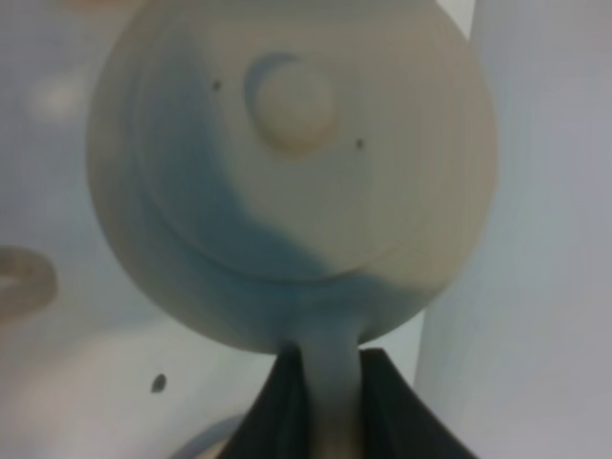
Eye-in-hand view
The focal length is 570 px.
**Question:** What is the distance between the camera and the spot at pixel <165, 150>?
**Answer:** 0.151 m

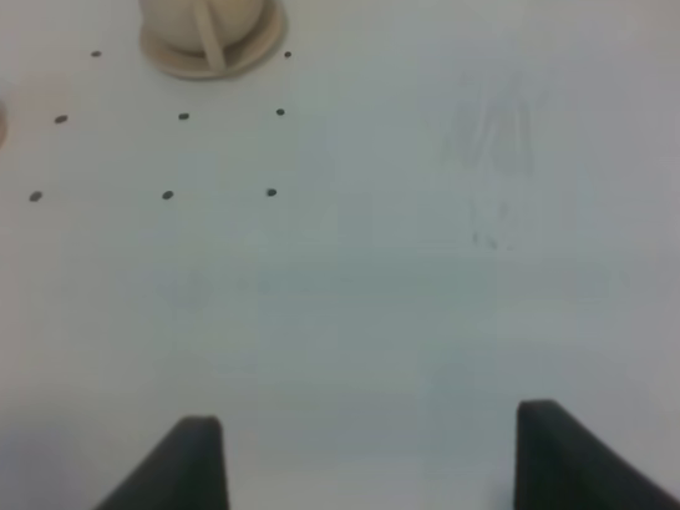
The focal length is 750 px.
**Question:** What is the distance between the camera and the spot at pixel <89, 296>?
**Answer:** 0.447 m

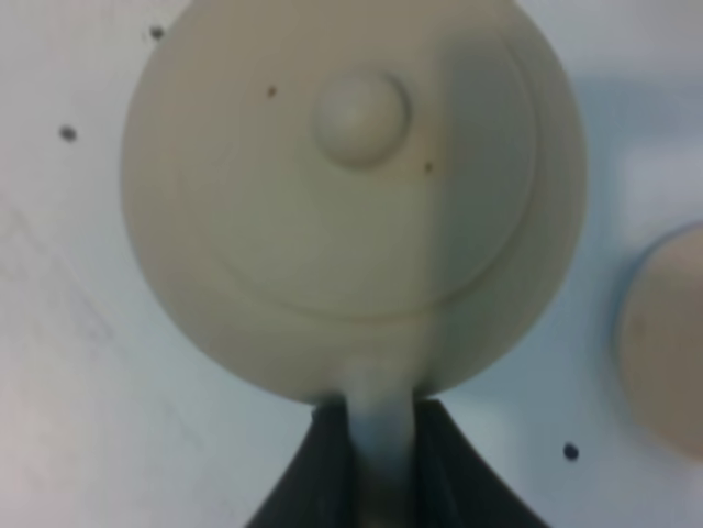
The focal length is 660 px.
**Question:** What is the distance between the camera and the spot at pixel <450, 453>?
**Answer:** 0.095 m

